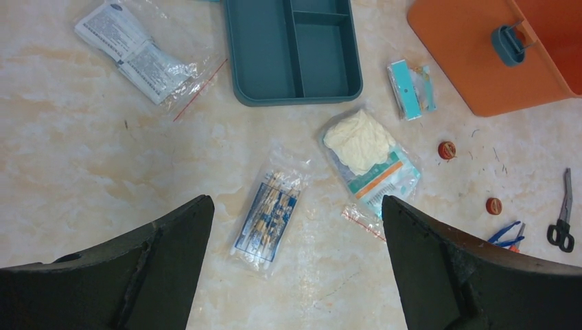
Prompt: Which is the more distant of the point at column 270, row 122 and the point at column 399, row 31?
Response: The point at column 399, row 31

Prompt: how far past the point at column 44, row 120 is the point at column 202, row 42, depth-wise
Answer in centimetres. No need to be exact.
Response: 6 cm

Prompt: How far off is the point at column 385, row 291 from whoever took this picture in centimetres? No need to be exact.
Response: 37 cm

Prompt: How far is the point at column 246, row 188 from where the picture was taken in centimetres? No need to be exact.
Response: 33 cm

Prompt: Give an estimate of the distance between the point at column 44, row 120 and the point at column 346, row 218. Answer in centimetres. No need to be exact.
Response: 33 cm

